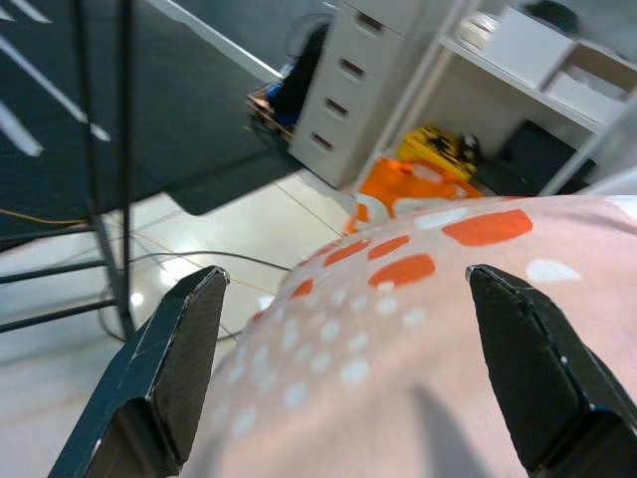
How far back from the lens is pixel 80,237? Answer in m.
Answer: 0.960
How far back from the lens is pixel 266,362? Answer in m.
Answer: 0.225
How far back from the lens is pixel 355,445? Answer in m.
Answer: 0.146
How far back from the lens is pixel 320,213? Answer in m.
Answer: 1.309
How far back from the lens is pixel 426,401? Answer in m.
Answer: 0.150
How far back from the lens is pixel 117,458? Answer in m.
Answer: 0.063
